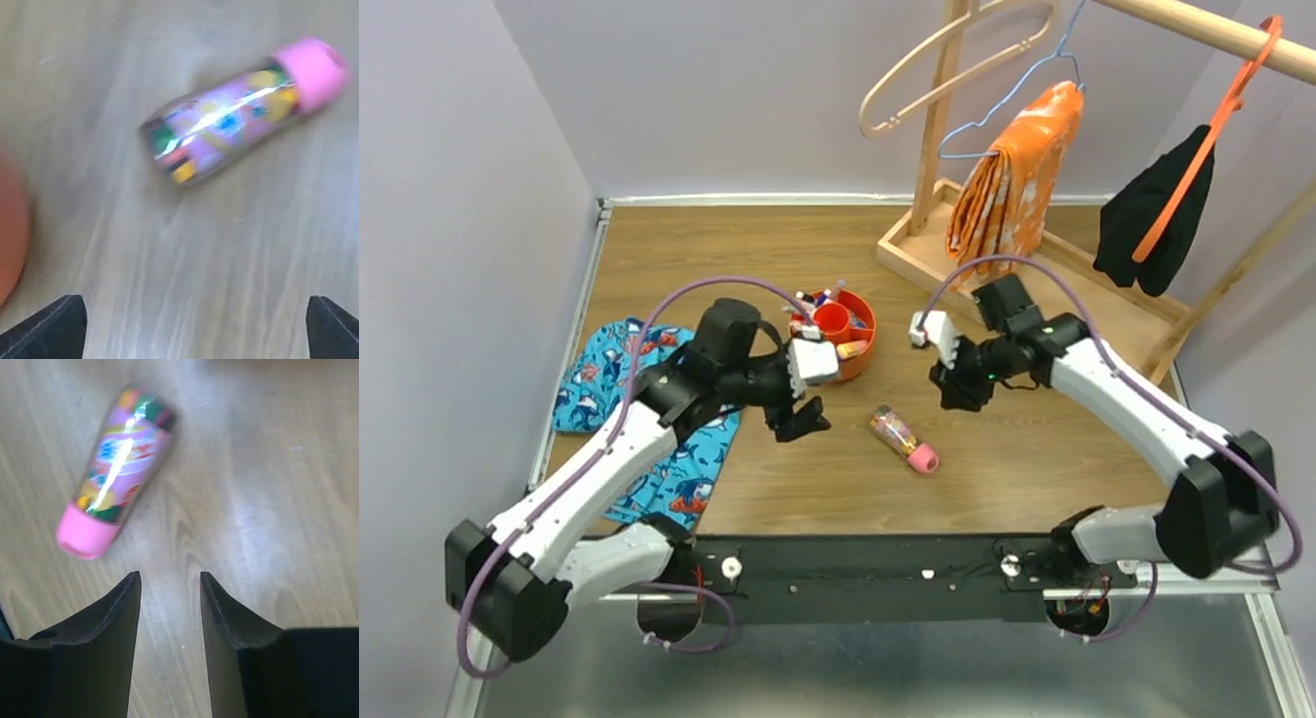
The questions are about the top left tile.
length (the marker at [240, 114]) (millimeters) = 128
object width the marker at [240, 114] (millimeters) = 41
